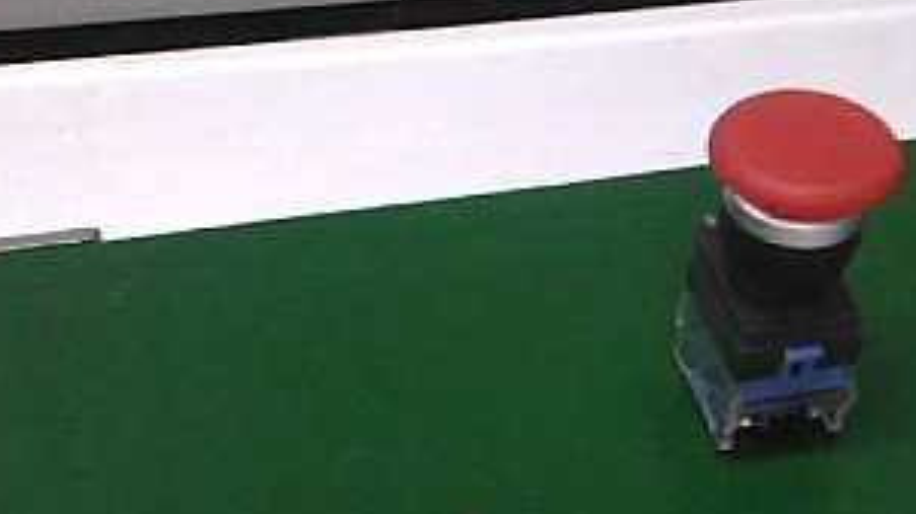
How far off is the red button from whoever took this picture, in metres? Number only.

0.282

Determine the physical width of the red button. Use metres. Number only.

0.036

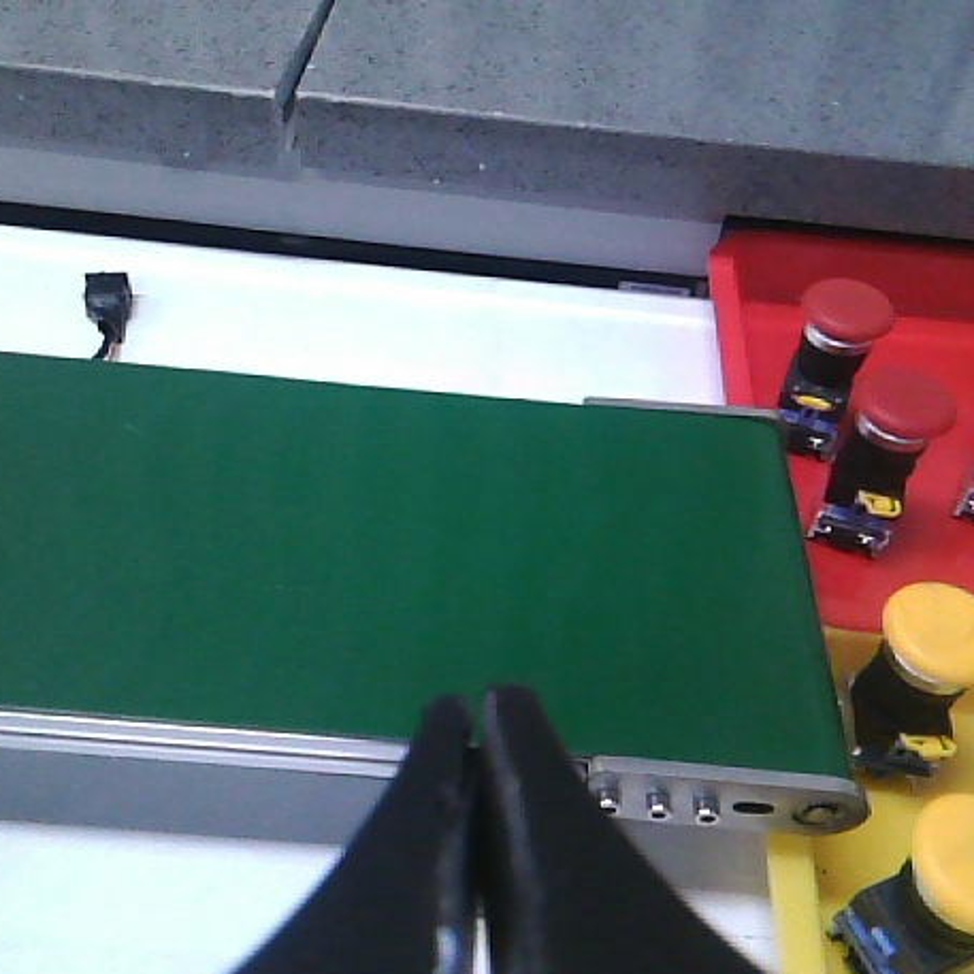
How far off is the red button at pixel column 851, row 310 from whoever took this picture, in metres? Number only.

0.436

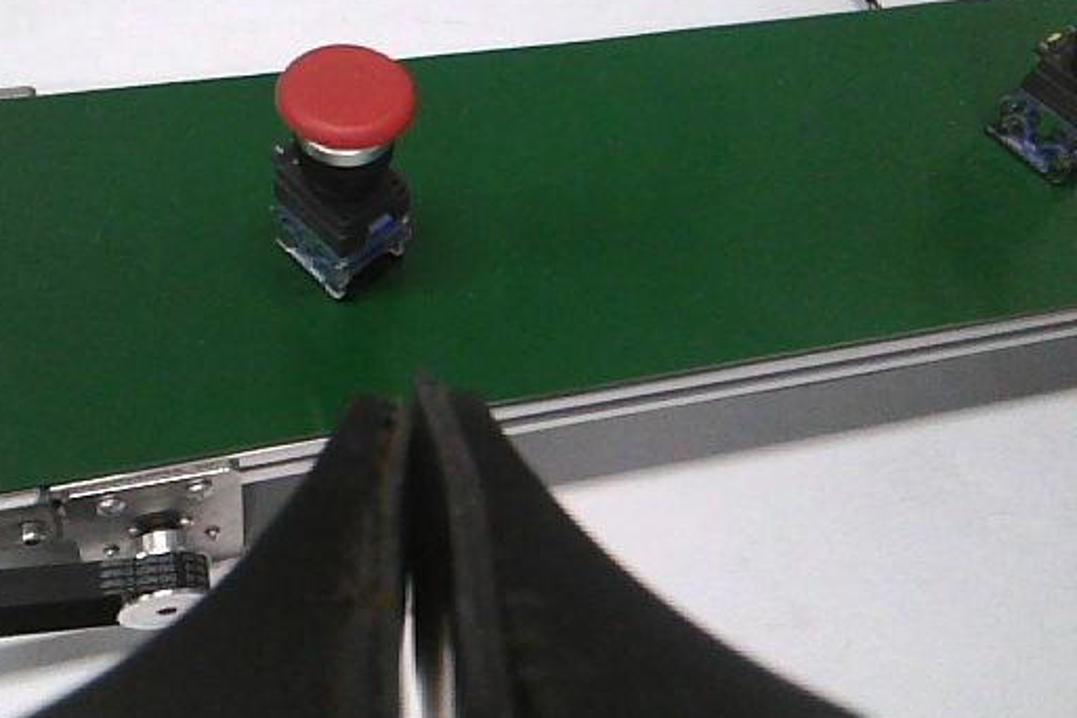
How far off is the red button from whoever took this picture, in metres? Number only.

0.266

